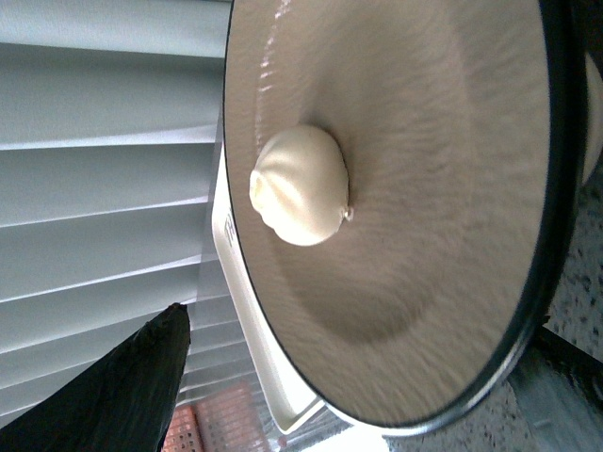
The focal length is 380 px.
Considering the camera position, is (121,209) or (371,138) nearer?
(371,138)

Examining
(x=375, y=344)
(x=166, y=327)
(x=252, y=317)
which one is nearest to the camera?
(x=166, y=327)

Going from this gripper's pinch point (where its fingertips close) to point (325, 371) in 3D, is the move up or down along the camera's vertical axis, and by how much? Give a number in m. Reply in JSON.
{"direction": "down", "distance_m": 0.044}

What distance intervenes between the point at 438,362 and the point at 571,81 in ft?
0.255

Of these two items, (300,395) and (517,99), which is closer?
(517,99)

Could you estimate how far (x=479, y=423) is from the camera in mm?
160

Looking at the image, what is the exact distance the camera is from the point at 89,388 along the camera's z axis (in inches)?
2.61

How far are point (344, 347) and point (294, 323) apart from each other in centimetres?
4.6

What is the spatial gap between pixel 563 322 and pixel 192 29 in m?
0.383

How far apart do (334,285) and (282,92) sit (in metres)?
0.112

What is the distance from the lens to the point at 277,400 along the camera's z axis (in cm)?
37.2

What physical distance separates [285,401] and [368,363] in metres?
0.244

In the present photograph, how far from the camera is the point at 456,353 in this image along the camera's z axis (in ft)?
0.327

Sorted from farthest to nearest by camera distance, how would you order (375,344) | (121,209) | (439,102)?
(121,209) > (375,344) > (439,102)

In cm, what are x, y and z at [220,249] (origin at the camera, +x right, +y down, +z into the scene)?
(-10.5, 2.3, 48.2)

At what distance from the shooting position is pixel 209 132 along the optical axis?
46.0 cm

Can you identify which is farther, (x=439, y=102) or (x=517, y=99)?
(x=439, y=102)

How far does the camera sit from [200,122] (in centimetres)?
44.3

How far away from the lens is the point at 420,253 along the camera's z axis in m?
0.130

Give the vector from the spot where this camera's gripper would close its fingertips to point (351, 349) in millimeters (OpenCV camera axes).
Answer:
(14, 29, 63)

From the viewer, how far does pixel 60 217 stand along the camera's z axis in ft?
1.538

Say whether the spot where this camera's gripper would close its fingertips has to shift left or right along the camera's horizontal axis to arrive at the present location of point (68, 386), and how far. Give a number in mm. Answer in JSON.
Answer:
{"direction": "left", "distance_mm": 50}

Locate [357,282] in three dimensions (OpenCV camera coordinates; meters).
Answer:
(0.025, 0.023, 0.172)

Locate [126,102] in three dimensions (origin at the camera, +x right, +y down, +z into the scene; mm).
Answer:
(-190, -140, 404)

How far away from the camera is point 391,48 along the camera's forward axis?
0.133m

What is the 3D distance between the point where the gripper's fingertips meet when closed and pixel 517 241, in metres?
0.048

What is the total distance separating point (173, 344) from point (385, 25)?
0.125 metres
